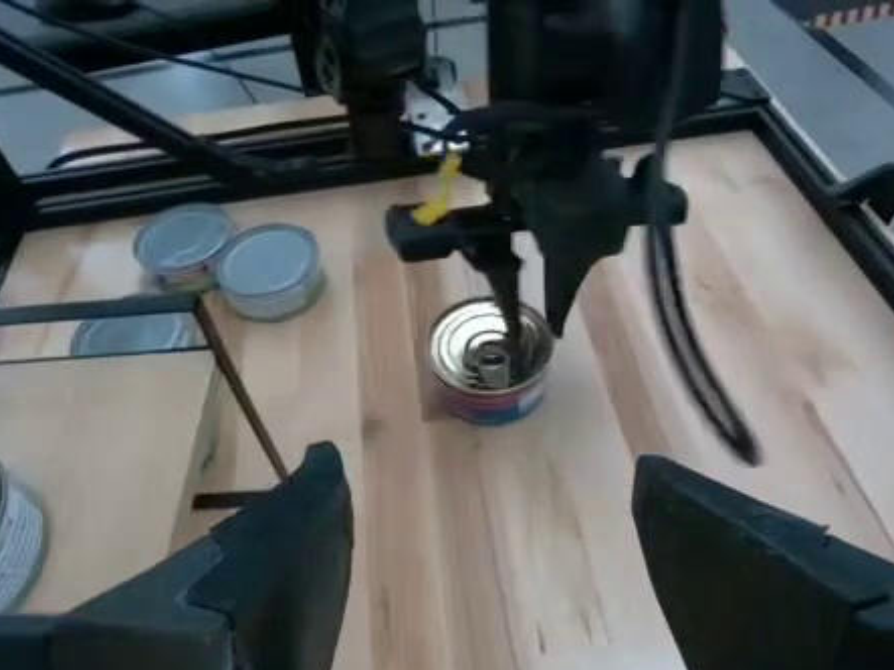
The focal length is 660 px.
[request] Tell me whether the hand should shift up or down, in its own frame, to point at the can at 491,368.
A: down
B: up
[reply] A
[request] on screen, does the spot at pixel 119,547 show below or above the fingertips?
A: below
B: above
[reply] A
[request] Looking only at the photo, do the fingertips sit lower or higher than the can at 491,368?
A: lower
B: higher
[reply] A
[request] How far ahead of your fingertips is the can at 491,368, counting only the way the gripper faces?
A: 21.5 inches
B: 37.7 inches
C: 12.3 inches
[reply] C
